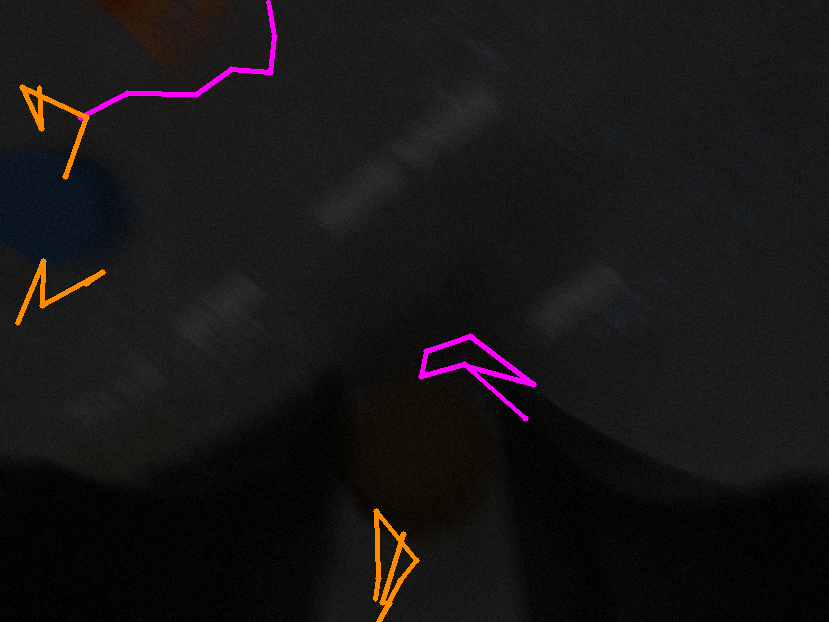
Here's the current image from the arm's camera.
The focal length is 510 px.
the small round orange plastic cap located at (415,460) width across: 4 centimetres
